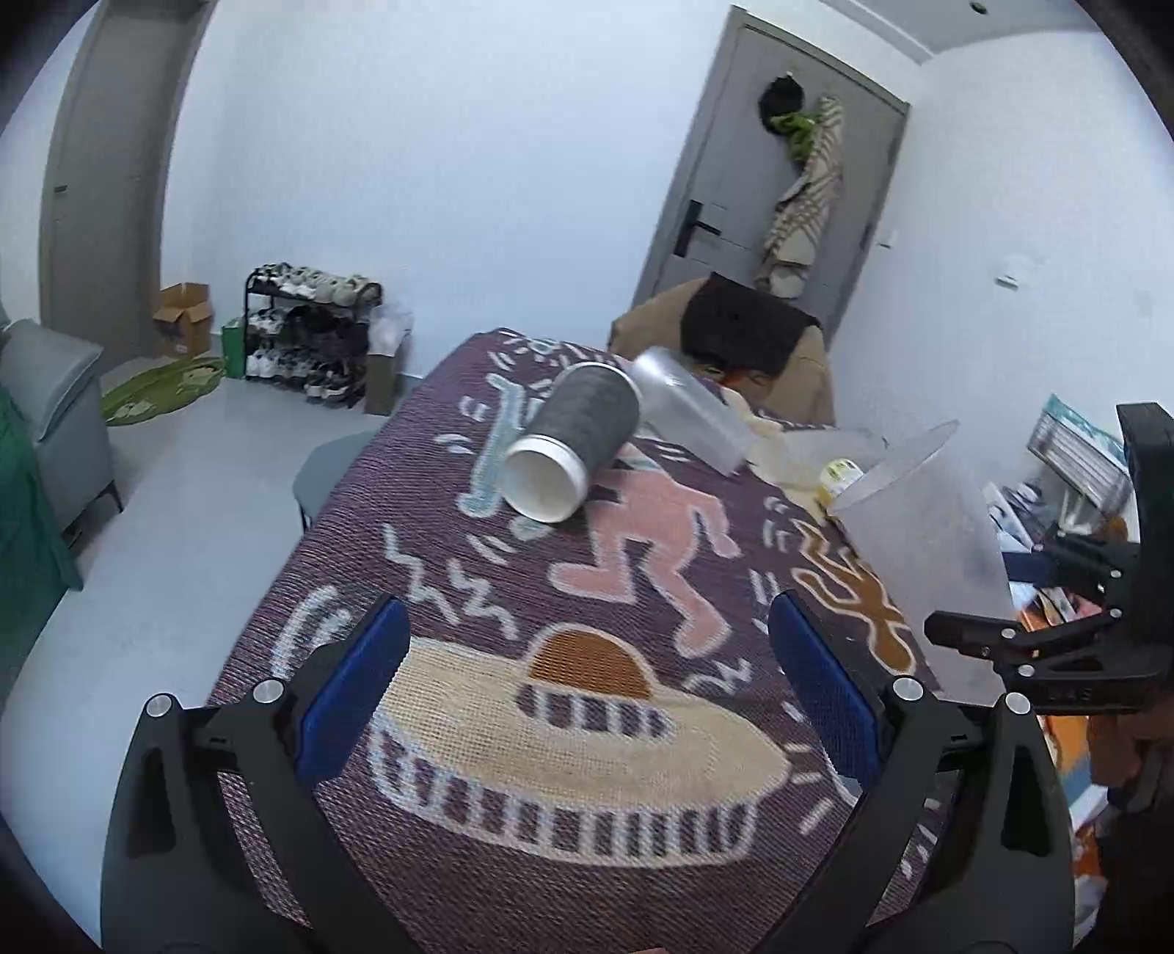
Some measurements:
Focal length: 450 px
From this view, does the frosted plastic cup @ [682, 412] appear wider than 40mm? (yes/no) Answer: Yes
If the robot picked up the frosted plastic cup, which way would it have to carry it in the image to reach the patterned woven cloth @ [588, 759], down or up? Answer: Down
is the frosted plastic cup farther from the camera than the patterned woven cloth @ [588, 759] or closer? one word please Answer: Farther
